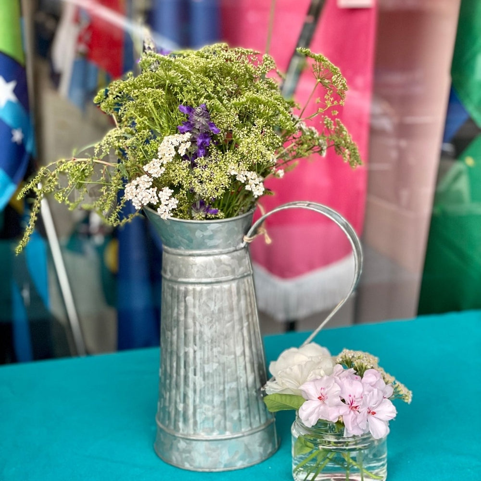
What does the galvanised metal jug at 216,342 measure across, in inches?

Approximately 6.2 inches.

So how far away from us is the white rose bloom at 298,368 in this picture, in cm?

101.9 centimetres or so.

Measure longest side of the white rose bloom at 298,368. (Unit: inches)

I'd say 3.0 inches.

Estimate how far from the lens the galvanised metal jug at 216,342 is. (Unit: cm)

104.5 centimetres, roughly.

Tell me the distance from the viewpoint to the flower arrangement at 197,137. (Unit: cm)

Around 98.0 centimetres.

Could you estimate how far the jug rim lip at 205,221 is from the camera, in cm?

100.7 centimetres or so.

